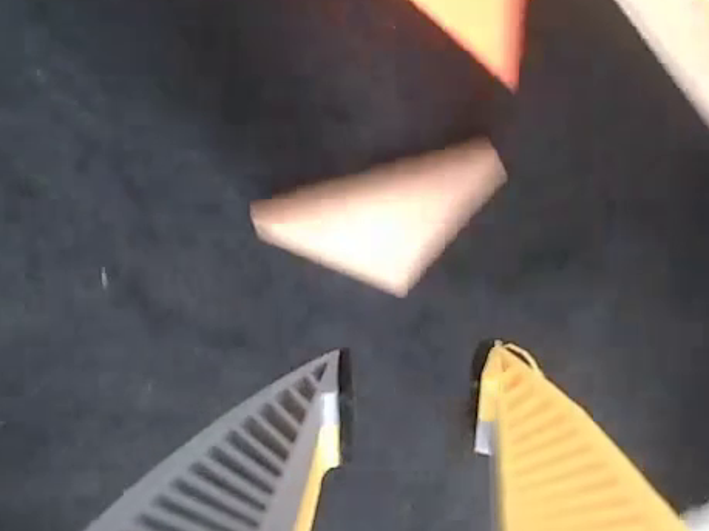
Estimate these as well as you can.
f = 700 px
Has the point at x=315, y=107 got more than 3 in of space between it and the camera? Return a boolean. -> true
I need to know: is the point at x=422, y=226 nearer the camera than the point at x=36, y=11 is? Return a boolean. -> false
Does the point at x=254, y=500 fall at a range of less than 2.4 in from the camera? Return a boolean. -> false
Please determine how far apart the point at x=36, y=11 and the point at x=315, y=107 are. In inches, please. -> 1.8
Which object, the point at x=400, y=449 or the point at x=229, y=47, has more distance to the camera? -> point at x=400, y=449
